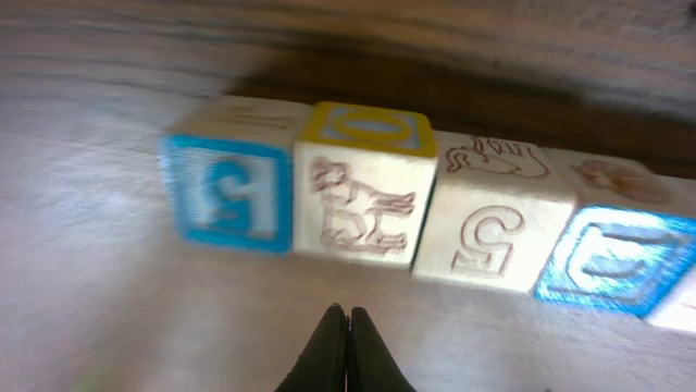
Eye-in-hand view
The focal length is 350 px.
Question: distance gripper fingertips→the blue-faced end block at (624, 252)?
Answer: 7 cm

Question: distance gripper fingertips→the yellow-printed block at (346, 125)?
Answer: 5 cm

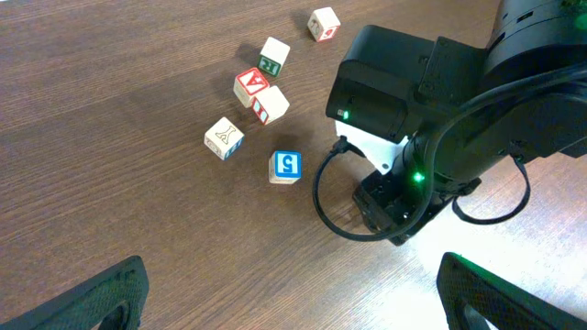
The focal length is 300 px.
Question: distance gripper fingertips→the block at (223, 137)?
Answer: 24 cm

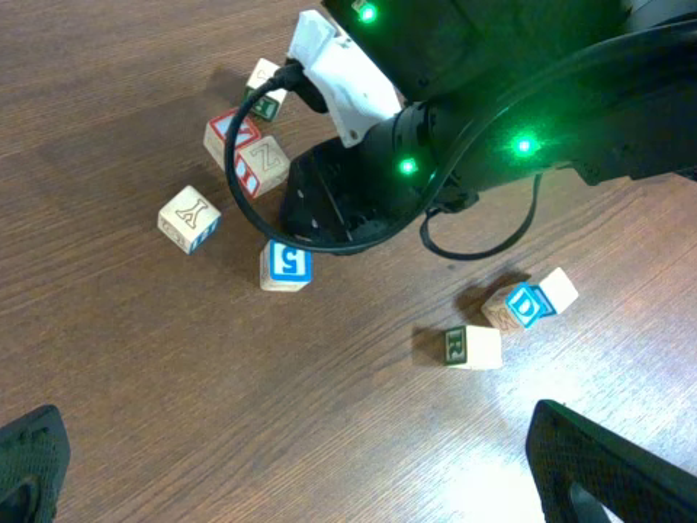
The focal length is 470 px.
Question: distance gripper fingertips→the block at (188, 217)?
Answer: 24 cm

